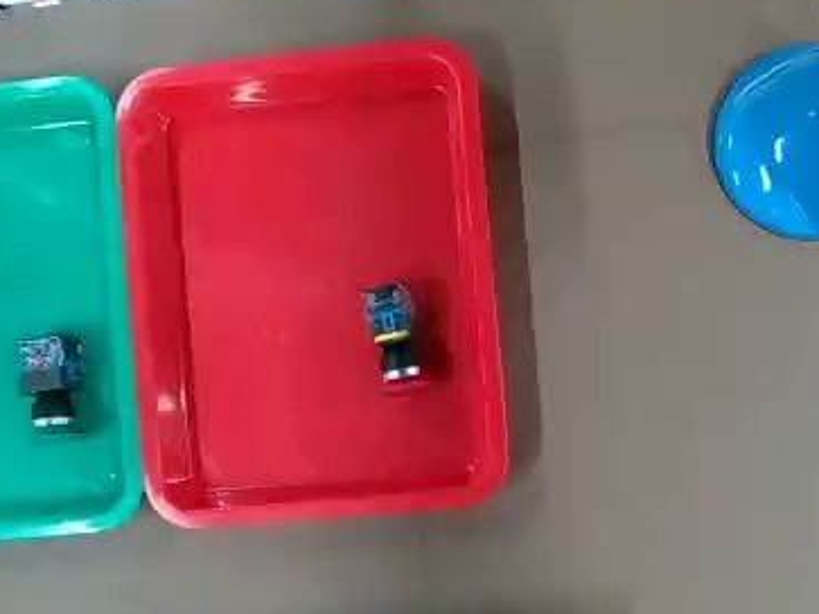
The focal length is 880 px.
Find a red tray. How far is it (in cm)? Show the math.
Pixel: (316, 177)
Edge pixels: (293, 55), (331, 516)
Size in pixels = sqrt((331 - 293)^2 + (516 - 55)^2) = 463 px
Physical size: about 32.9 cm
Depth = focal length * physical size / size in pixels = 880 * 32.9 / 463 = 62.5 cm
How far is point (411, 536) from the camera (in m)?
0.644
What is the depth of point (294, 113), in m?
0.649
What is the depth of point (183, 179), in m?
0.653
